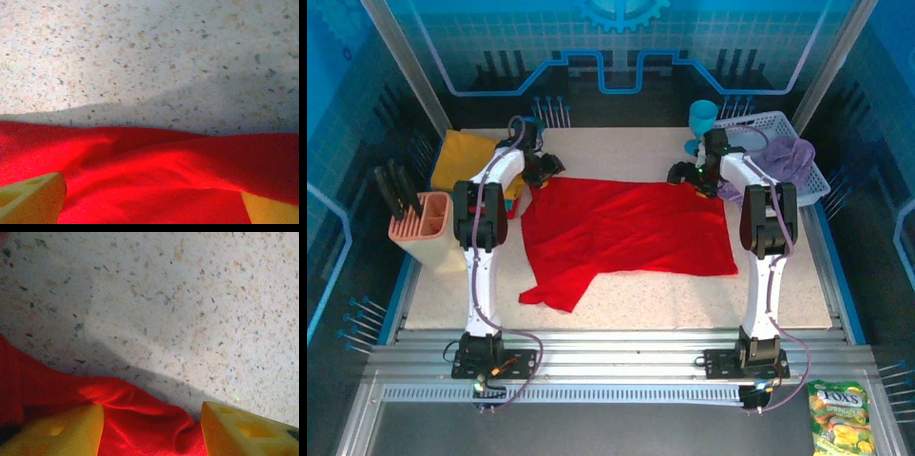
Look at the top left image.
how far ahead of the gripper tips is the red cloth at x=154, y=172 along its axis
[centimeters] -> Approximately 1.2 centimeters.
